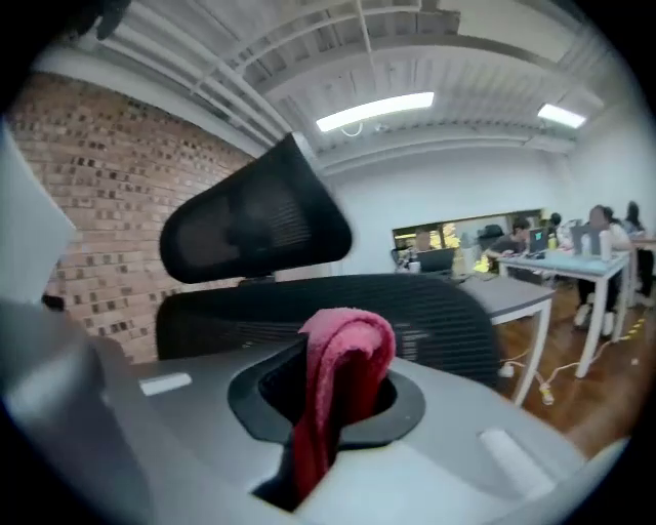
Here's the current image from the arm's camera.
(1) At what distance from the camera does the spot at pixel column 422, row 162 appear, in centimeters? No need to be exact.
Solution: 214 cm
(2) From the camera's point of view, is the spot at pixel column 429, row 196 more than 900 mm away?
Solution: Yes
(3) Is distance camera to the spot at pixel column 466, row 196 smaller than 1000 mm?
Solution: No
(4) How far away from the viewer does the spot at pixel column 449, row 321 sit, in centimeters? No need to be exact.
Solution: 9 cm
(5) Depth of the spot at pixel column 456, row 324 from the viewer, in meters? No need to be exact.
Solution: 0.09 m
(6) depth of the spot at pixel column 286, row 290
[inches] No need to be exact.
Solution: 6 in
